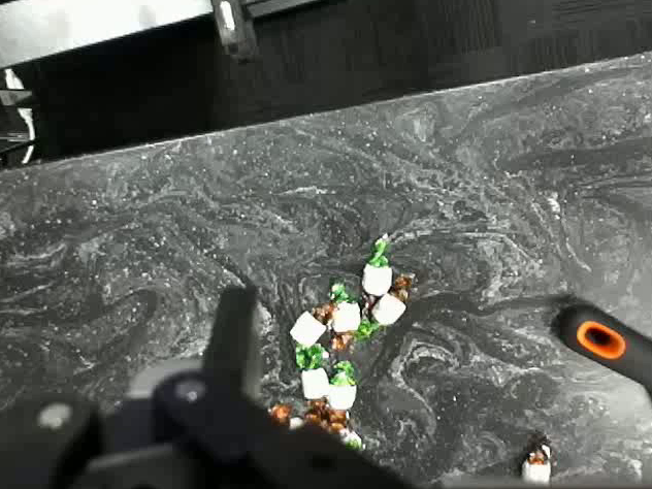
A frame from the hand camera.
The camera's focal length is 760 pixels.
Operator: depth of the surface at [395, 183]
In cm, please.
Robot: Looks like 60.6 cm.
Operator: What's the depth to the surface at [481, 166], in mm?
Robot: Somewhere near 608 mm.
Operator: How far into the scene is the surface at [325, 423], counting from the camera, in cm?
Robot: About 63.6 cm.
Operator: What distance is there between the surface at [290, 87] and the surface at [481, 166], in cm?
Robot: Estimated: 89.7 cm.
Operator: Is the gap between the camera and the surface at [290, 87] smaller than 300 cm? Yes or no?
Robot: Yes
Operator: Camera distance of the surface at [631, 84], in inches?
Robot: The surface at [631, 84] sits about 23.7 in away.
